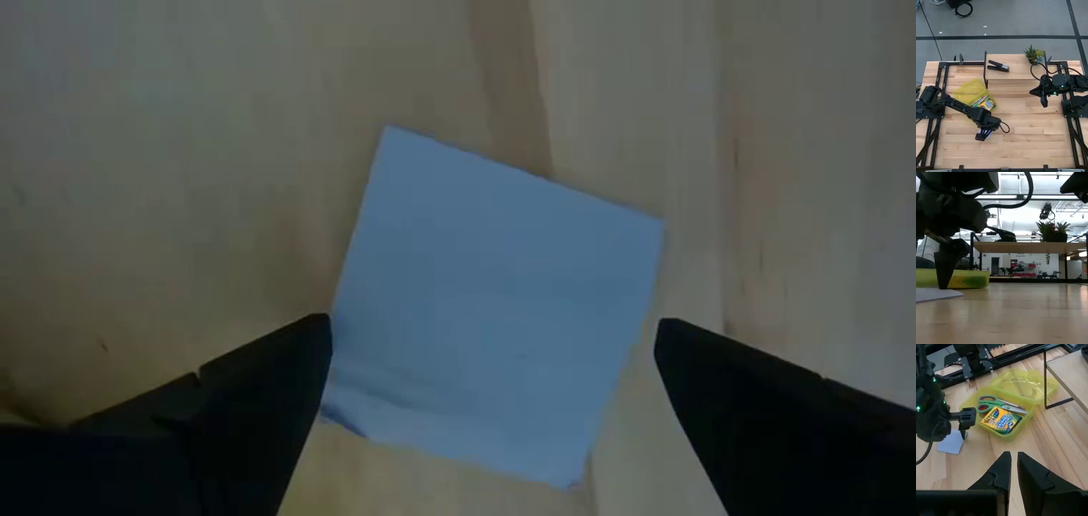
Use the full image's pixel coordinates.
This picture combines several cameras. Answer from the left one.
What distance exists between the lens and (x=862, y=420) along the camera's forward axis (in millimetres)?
61

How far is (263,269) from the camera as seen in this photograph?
0.359 feet

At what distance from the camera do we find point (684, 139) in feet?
0.40

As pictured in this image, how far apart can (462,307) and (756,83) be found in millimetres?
99

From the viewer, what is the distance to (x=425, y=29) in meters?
0.10

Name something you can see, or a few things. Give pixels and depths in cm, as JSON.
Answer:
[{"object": "light blue square notepad", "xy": [490, 352], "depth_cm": 12.4}]

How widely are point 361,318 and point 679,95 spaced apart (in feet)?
0.33

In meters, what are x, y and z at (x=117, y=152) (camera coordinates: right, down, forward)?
(-0.073, -0.023, 0.097)

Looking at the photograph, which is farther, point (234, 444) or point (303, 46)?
point (303, 46)

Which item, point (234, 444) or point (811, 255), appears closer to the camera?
point (234, 444)

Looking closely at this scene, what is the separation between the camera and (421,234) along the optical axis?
0.371 ft

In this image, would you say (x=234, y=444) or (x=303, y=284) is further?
(x=303, y=284)

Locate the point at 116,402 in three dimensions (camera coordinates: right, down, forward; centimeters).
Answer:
(-8.4, 3.4, 11.1)

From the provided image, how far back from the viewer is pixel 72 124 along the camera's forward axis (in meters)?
0.09

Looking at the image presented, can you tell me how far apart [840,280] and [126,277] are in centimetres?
20.3

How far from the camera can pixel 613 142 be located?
0.12 m

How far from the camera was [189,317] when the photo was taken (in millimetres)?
110

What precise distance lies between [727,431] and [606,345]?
1.88 inches
